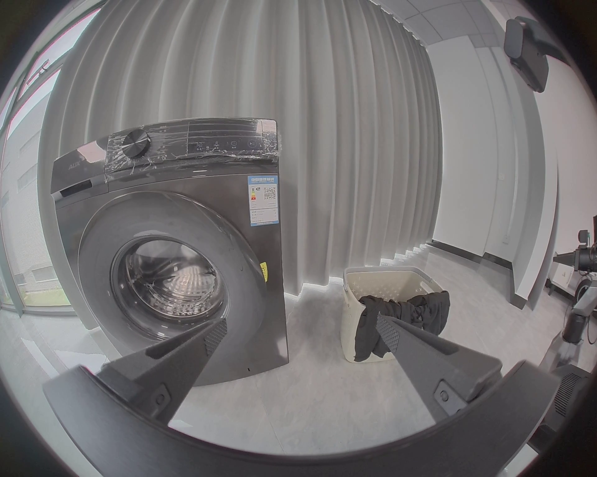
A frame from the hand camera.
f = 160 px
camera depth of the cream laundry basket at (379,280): 68.9 cm.
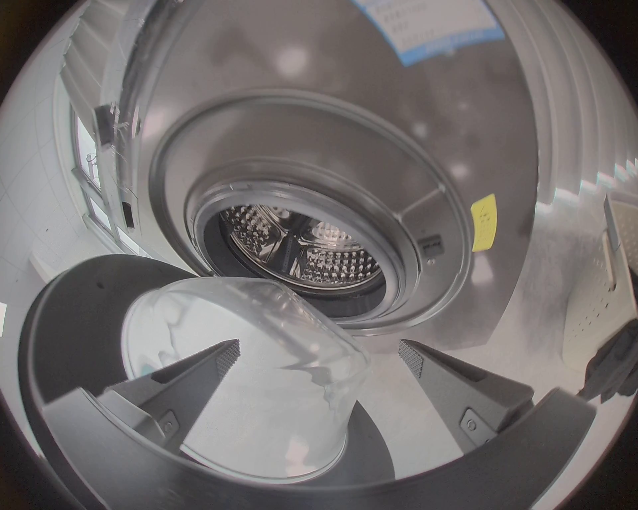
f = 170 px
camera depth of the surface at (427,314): 23.4 cm.
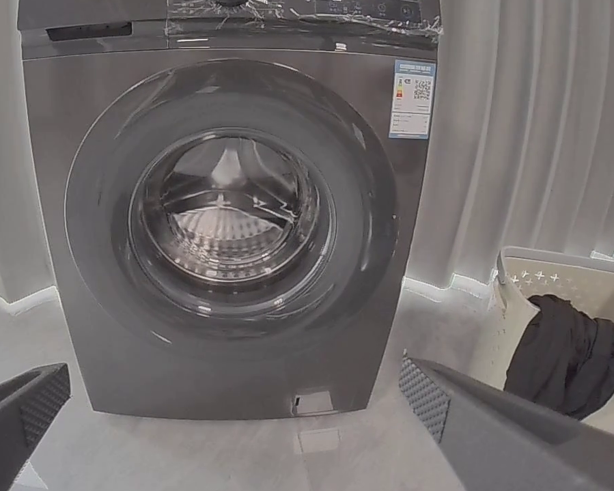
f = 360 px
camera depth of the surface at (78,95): 37.7 cm.
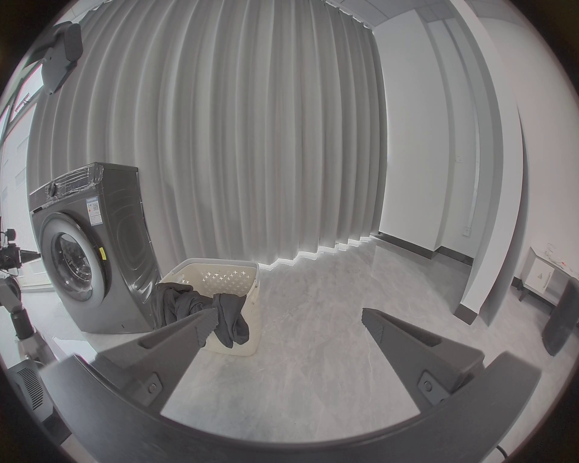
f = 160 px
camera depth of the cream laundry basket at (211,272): 68.8 cm.
